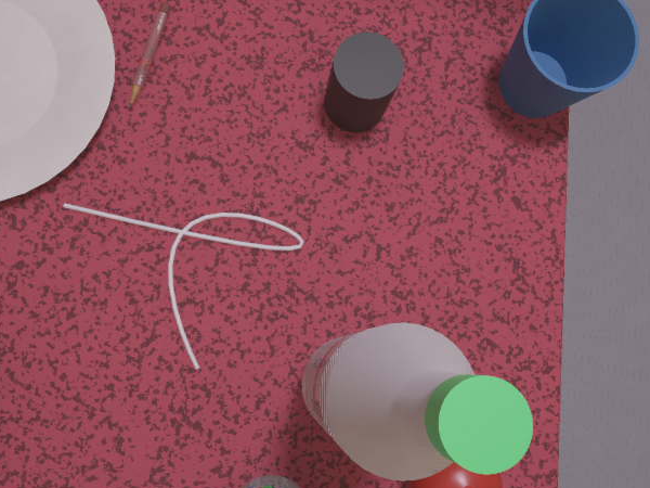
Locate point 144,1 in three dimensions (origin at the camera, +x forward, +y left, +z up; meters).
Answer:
(0.531, 0.149, 0.200)

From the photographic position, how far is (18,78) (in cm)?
50.4

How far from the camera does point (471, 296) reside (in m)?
0.51

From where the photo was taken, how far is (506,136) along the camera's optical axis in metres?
0.54

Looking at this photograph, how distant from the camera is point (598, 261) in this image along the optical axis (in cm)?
127.3

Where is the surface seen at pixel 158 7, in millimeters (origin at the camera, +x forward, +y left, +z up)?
(531, 137, 195)

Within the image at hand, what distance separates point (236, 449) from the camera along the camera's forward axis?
1.556 feet

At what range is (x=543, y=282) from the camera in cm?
52.2

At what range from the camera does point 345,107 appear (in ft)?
1.60

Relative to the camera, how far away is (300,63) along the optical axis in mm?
535

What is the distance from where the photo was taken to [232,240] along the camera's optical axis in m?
0.50
